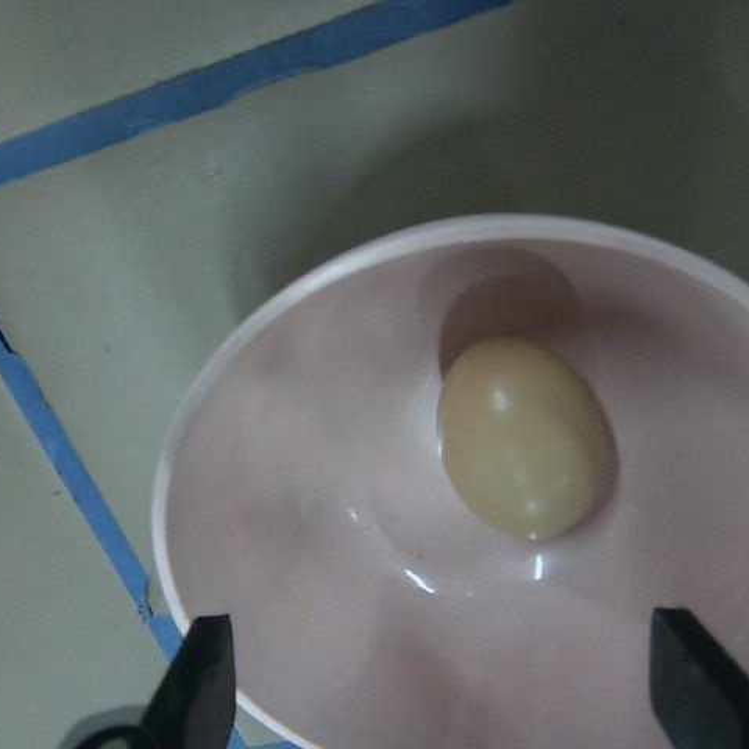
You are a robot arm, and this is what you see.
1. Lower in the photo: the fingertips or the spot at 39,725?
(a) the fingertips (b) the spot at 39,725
b
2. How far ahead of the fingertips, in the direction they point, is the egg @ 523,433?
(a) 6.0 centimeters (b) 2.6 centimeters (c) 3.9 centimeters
b
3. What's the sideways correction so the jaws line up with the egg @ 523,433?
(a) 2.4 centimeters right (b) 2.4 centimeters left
a
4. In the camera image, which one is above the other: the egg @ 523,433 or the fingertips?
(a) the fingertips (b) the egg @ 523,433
b
